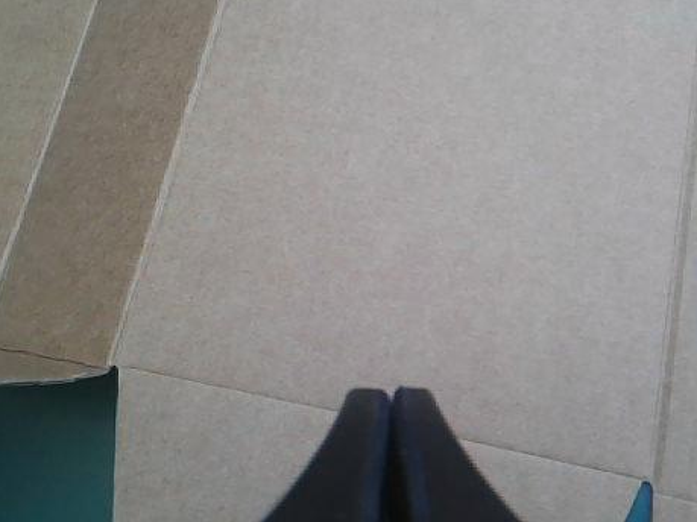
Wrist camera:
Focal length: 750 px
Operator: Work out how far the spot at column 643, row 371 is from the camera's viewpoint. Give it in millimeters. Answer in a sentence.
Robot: Seen from the camera, the spot at column 643, row 371 lies at a depth of 236 millimeters.
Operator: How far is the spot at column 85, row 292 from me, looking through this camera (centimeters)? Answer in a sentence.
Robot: Relative to the camera, the spot at column 85, row 292 sits at a depth of 30.2 centimeters.
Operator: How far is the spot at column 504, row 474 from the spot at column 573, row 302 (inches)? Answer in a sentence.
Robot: Going straight from the spot at column 504, row 474 to the spot at column 573, row 302 covers 2.4 inches.
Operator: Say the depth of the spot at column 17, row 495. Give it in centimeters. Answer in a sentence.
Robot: The spot at column 17, row 495 has a depth from the camera of 28.0 centimeters.
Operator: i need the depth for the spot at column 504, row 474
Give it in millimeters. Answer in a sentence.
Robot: In this image, the depth of the spot at column 504, row 474 is roughly 238 millimeters.
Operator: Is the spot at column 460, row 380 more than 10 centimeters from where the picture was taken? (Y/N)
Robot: Y
